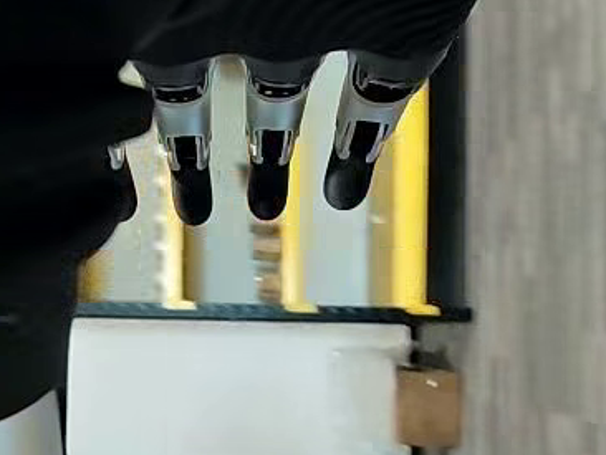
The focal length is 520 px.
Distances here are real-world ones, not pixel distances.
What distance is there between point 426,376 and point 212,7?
139.5 centimetres

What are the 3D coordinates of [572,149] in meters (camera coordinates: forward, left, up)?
(1.045, -0.486, 0.135)

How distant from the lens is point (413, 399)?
53.42 inches

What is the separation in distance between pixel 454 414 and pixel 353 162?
4.430 ft

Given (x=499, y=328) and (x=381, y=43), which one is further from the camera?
(x=499, y=328)

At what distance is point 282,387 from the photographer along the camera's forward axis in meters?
1.60

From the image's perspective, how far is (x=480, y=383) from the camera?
1273mm

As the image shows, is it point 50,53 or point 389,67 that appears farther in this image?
point 389,67

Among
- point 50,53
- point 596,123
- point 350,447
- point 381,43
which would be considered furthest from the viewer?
point 350,447

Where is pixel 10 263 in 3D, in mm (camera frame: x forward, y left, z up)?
(57, 33, -4)

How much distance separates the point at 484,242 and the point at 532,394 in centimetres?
37.2

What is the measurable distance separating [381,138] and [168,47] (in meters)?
0.07

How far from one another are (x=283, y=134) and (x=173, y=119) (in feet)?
0.11

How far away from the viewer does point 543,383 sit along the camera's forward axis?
3.490 ft

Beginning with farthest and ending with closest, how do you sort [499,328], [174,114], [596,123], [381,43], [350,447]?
[350,447], [499,328], [596,123], [174,114], [381,43]

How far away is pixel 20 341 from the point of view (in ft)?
0.20

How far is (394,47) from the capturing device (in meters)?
0.10

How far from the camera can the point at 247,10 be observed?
3.21 inches

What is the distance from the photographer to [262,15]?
0.08 m

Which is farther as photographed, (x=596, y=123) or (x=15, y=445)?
(x=596, y=123)

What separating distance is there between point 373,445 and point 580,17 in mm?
1177

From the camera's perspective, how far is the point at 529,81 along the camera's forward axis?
1184 mm

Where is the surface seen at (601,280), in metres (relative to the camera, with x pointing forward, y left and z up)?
(0.954, -0.508, -0.096)
